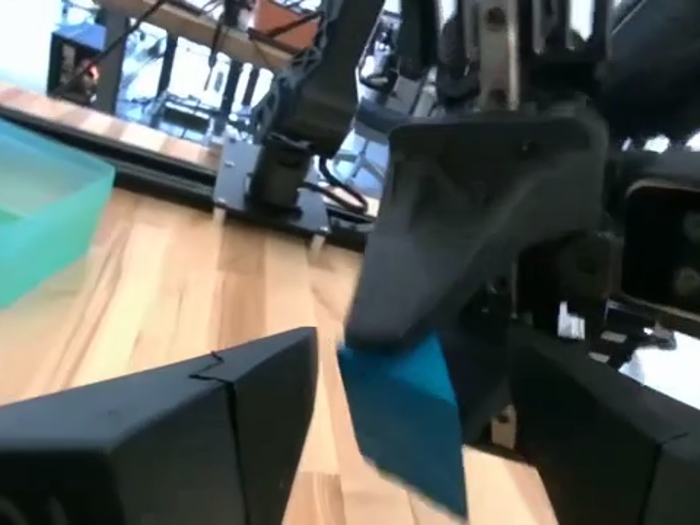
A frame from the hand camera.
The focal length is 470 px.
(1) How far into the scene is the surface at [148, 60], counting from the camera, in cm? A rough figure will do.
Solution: Estimated at 249 cm.
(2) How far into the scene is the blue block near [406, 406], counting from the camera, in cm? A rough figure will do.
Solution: Estimated at 9 cm.
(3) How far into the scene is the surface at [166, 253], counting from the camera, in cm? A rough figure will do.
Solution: Estimated at 41 cm.
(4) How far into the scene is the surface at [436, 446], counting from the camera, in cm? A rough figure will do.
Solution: Estimated at 9 cm.
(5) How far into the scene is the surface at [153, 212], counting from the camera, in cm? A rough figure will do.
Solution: Estimated at 46 cm.
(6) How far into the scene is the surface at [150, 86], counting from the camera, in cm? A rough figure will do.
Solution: Estimated at 255 cm.
